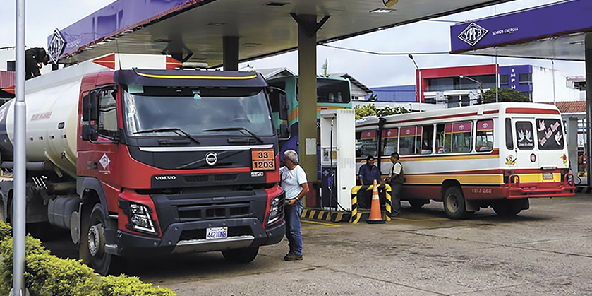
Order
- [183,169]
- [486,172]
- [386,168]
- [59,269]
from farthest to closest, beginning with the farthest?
[386,168], [486,172], [183,169], [59,269]

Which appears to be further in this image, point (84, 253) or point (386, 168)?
point (386, 168)

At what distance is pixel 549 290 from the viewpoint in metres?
9.10

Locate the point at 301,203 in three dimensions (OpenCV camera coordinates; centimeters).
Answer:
(9, 85, 1192)

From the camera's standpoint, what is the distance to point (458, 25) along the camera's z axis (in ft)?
82.1

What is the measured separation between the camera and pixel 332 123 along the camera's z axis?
58.7 ft

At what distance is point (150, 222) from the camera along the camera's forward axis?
32.1ft

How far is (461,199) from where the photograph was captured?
17.7 meters

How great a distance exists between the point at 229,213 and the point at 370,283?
6.65ft

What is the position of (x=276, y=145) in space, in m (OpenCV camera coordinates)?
(-0.27, -0.04, 10.66)

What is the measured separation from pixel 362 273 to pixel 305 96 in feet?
28.4

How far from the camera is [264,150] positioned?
34.3ft

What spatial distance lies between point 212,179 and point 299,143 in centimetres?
891

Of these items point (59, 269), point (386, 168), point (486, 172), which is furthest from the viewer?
point (386, 168)

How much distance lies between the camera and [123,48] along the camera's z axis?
2368 cm

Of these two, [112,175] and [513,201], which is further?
[513,201]

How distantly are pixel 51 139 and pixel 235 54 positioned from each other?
9.95m

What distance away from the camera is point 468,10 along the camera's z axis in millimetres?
17527

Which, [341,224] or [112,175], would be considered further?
[341,224]

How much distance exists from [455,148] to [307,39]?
4.33 m

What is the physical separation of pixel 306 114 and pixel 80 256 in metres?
8.48

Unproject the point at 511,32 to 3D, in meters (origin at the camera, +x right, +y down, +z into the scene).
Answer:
(6.58, -3.53, 23.62)

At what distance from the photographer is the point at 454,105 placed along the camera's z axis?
7598 centimetres
